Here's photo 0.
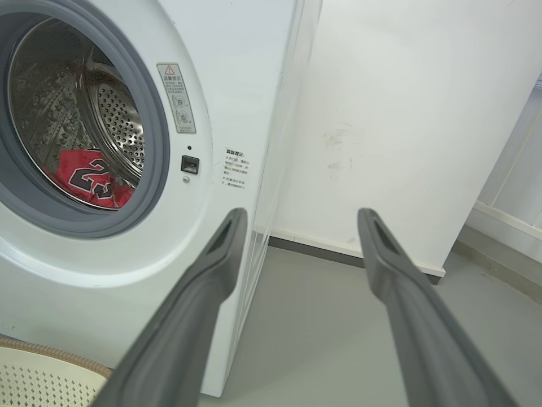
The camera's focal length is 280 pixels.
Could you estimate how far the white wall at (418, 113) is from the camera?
835 mm.
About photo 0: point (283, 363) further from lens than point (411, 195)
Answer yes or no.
No.
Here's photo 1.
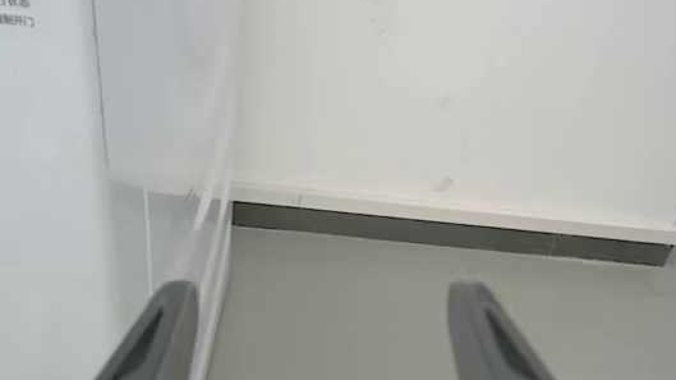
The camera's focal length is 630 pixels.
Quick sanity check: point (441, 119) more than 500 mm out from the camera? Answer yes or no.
Yes.
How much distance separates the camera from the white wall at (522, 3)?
833 mm.
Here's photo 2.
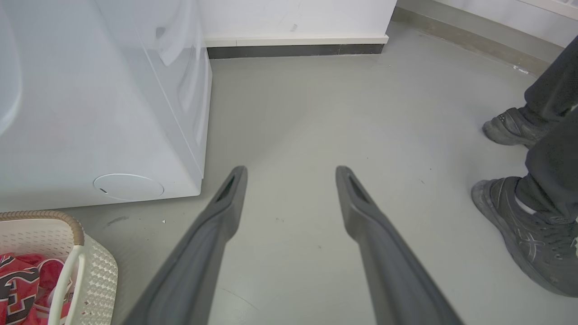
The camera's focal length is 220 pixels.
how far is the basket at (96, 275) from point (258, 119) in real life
492 mm.
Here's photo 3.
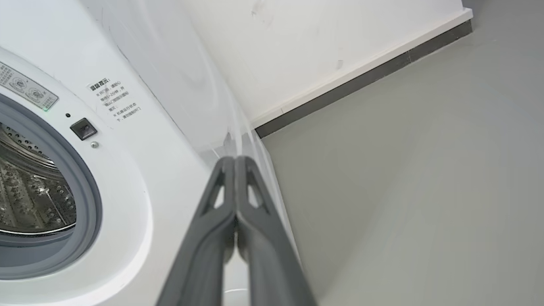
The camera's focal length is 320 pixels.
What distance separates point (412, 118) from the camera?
846 mm.
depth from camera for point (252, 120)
1049 mm.
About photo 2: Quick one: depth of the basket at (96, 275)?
315 mm.
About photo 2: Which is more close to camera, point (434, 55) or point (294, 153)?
Point (294, 153).
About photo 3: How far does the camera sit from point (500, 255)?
535 mm.
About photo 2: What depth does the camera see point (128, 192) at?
420 mm.
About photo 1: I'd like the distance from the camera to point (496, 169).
940 mm.
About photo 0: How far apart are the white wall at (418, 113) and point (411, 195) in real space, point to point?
277 mm.
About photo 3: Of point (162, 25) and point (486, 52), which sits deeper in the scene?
Point (486, 52).
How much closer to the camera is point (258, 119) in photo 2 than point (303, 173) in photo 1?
284 mm.
